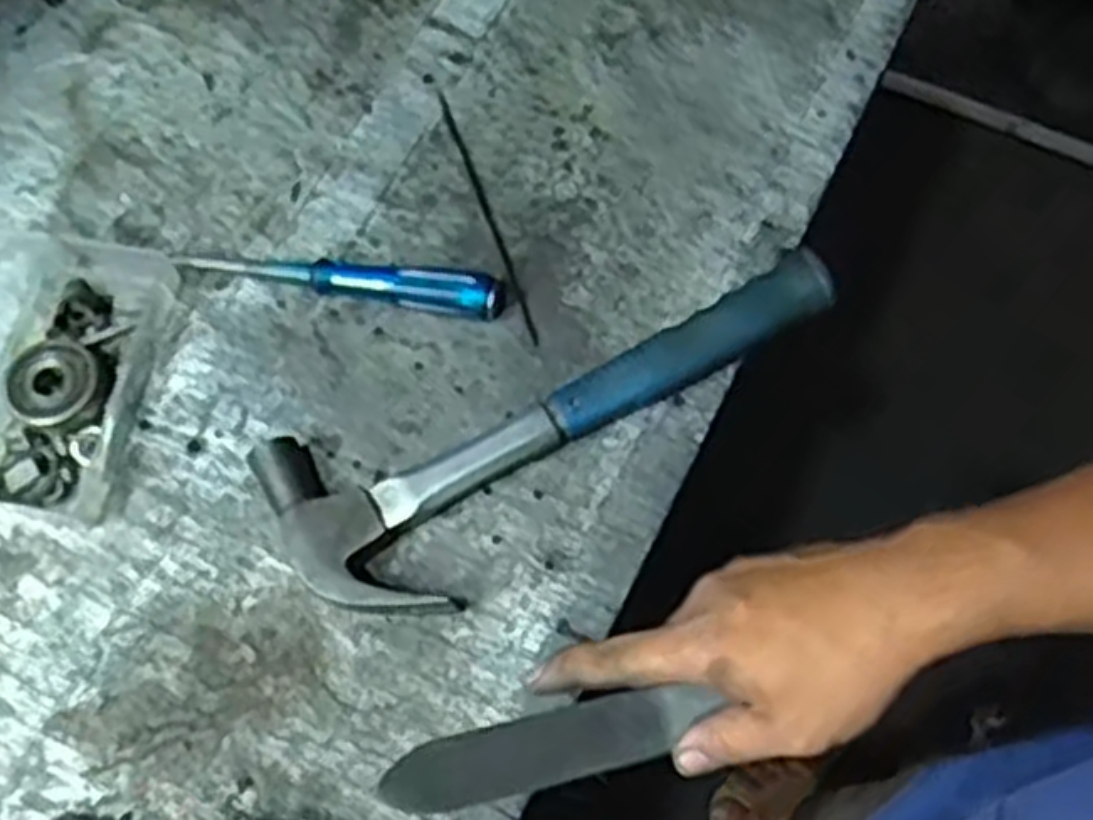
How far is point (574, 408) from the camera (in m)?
0.62
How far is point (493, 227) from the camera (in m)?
0.70
